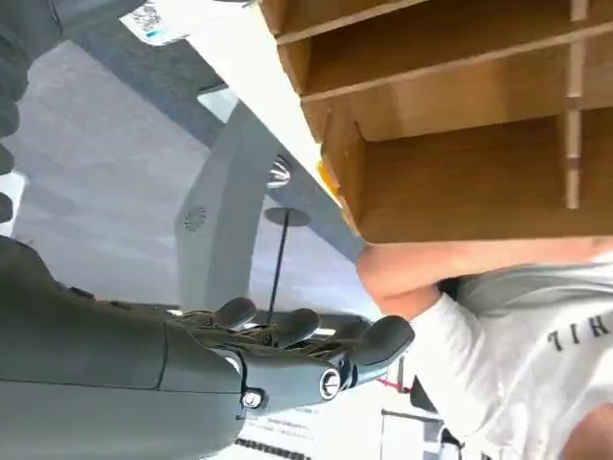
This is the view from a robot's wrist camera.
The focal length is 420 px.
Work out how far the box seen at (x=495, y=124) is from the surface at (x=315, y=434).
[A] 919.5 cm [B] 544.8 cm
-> B
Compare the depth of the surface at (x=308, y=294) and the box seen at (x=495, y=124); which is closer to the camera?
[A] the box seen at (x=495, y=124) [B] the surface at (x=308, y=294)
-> A
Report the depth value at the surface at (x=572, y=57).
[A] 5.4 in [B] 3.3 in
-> A
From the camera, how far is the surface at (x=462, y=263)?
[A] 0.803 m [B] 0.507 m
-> B
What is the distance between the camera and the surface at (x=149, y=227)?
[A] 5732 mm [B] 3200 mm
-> B
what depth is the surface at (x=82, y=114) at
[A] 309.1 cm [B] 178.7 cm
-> B
